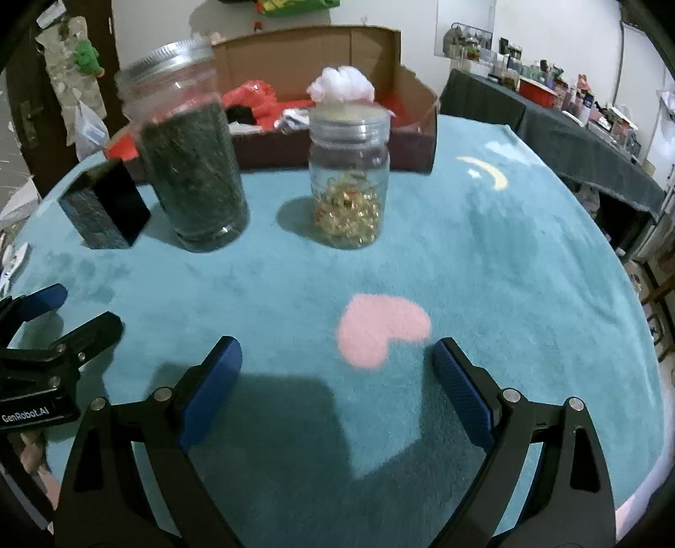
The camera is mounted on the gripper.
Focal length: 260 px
Question: How far does the surface at 530,237 lie from the point of view of this shot?
A: 57 mm
B: 269 mm
C: 160 mm
D: 96 mm
Answer: C: 160 mm

Question: Using depth, how far is the surface at 288,197 from the surface at 336,185?
A: 147 mm
B: 206 mm
C: 105 mm
D: 75 mm
Answer: D: 75 mm

Question: Hey, which is nearer the camera, the surface at 355,430 or the surface at 141,254?
A: the surface at 355,430
B: the surface at 141,254
Answer: A: the surface at 355,430

Question: Give me the depth of the surface at 288,197.
A: 387 mm
B: 190 mm
Answer: B: 190 mm

Question: I'd like to know how much farther the surface at 336,185 is than the surface at 270,415 from where the camera is.
A: 19 mm
B: 31 mm
C: 7 mm
D: 12 mm
Answer: B: 31 mm

